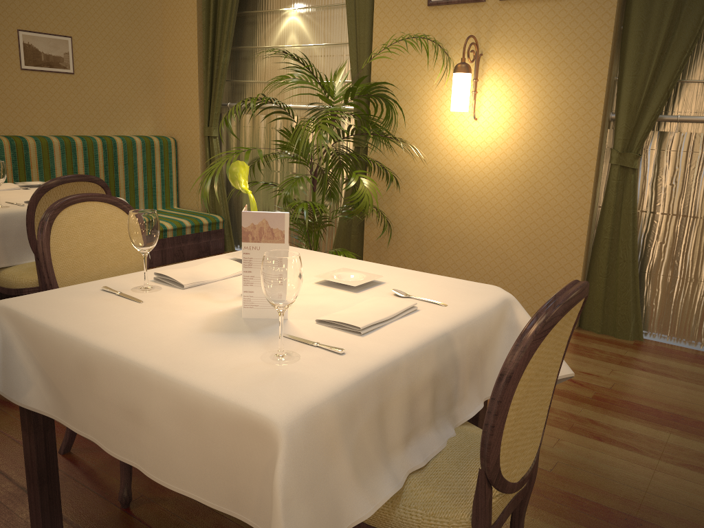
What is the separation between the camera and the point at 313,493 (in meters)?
1.07

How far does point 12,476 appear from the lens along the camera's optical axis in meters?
2.13

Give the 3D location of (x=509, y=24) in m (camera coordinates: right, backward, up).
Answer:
(0.99, -3.81, 1.50)

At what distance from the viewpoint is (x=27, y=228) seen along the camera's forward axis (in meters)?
2.77

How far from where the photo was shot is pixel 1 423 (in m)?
2.47

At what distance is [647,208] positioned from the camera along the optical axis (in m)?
3.70

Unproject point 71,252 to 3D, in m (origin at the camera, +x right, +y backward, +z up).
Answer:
(-0.99, -2.15, 0.04)

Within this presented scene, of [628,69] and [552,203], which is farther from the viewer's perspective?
[552,203]

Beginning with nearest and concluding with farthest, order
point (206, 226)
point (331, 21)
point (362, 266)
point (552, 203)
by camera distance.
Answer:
point (362, 266), point (552, 203), point (331, 21), point (206, 226)

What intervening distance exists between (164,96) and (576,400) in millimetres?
4640

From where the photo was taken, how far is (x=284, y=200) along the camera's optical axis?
3.88 metres

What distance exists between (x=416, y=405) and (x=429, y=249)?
3.04 meters

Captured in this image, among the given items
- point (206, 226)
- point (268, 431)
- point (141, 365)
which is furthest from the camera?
point (206, 226)

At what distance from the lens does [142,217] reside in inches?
66.0

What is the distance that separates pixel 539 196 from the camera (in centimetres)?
388

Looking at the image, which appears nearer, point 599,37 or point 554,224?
point 599,37

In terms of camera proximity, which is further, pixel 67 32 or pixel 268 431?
pixel 67 32

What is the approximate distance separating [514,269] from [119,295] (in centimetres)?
293

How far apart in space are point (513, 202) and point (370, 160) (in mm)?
1001

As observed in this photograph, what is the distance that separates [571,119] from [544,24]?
60 centimetres

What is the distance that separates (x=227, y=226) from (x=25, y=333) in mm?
4222

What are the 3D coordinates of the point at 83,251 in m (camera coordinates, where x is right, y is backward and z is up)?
(-0.97, -2.19, 0.05)

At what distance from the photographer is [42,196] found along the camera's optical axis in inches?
109
